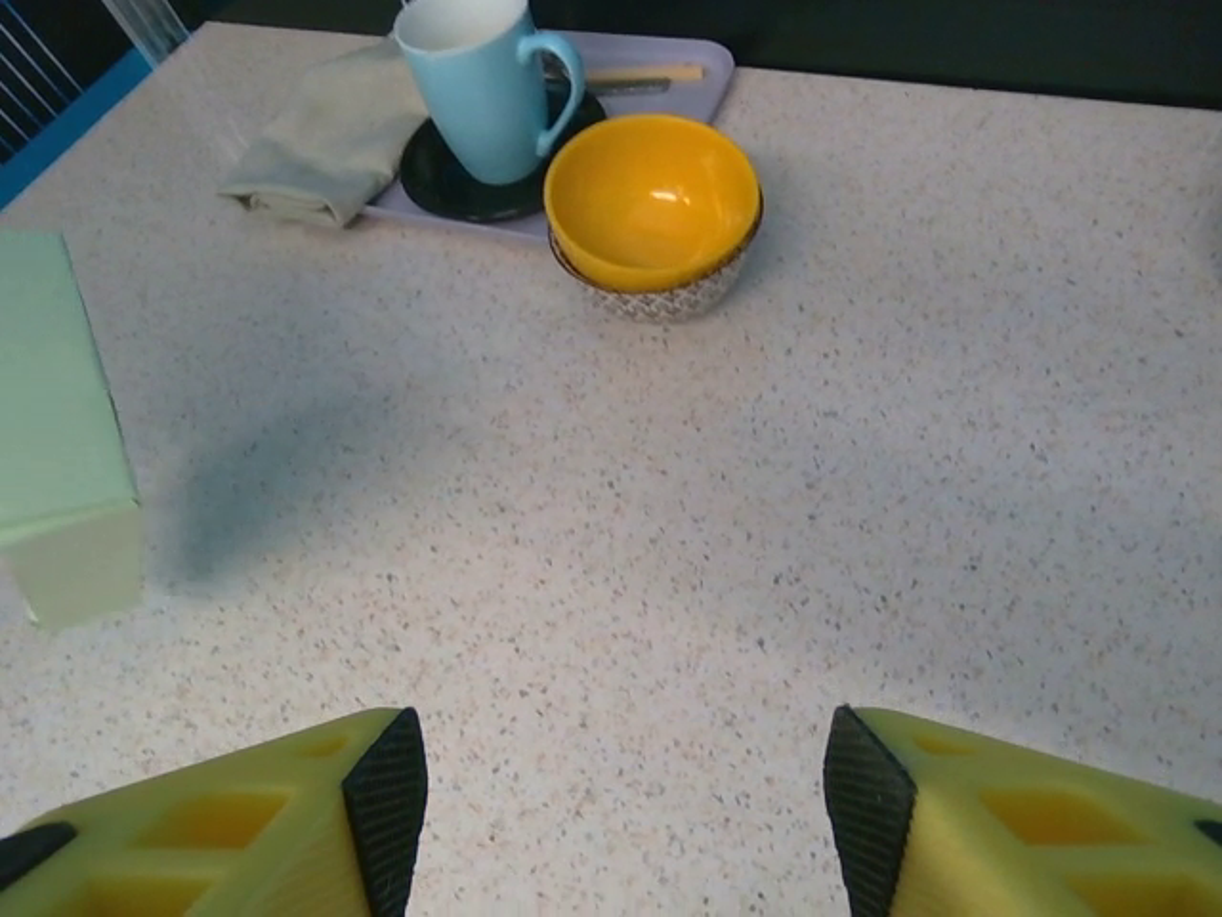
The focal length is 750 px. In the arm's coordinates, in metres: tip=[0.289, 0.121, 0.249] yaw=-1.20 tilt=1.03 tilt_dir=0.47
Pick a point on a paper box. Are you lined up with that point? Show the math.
Paper box: at (69, 507)
Going straight down, the gripper lands at: (719, 877)
Offset right in the image ≈ -0.209 m
Offset up in the image ≈ 0.106 m
Image right, in the arm's axes = (cos(yaw), sin(yaw)) = (cos(-1.20), sin(-1.20)) = (0.362, -0.932)
Image up, in the arm's axes = (-sin(yaw), cos(yaw)) = (0.932, 0.362)
Move = offset right · image right + offset up · image up = -0.209 · (0.362, -0.932) + 0.106 · (0.932, 0.362) = (0.023, 0.233) m
Target = tip + move = (0.289, 0.121) + (0.023, 0.233) = (0.312, 0.354) m
Distance to move = √(0.023² + 0.233²) = 0.234 m
Lined up (within 0.02 m)? 0.234 ≥ 0.02, so no
